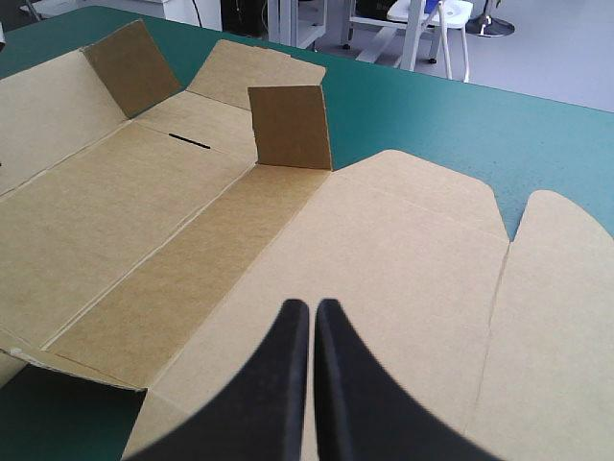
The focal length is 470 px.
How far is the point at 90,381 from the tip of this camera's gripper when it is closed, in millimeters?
226

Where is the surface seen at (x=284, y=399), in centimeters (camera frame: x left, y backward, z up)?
(0.3, -7.5, -3.0)

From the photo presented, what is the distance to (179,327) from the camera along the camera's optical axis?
0.345 m

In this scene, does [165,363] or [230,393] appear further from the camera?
[165,363]

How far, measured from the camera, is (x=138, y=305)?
1.173 ft

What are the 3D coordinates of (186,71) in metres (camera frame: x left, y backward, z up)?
(0.181, -0.720, 0.207)

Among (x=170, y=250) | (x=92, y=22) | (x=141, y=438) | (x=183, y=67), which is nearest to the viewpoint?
(x=141, y=438)

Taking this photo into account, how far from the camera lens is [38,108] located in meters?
0.486

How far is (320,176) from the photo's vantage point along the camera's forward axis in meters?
0.508

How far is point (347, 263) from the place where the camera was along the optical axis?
0.407m

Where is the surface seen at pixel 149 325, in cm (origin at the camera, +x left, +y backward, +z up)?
(11.3, -34.5, -8.4)

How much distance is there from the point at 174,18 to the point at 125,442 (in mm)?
1629

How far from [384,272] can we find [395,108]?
0.323 m

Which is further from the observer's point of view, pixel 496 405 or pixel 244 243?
pixel 244 243

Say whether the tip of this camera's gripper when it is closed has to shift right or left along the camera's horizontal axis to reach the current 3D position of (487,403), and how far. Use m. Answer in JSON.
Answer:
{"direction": "right", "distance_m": 0.118}

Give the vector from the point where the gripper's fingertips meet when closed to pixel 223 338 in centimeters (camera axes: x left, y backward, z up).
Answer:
(6.0, -21.6, -6.0)

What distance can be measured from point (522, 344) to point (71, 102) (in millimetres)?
496

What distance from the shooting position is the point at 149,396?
0.303 metres

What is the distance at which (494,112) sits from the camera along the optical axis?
0.655 metres

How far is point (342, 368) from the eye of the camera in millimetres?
86

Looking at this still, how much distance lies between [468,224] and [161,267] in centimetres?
28.5

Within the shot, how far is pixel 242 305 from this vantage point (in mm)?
363

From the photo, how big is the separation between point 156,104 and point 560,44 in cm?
305.1

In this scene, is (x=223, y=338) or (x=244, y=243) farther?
(x=244, y=243)

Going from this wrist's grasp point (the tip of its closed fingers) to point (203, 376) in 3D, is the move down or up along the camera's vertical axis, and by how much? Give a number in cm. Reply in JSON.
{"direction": "down", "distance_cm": 7.9}

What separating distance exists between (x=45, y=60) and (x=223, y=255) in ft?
1.749

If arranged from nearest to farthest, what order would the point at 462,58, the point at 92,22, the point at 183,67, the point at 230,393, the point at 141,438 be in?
the point at 230,393
the point at 141,438
the point at 183,67
the point at 92,22
the point at 462,58
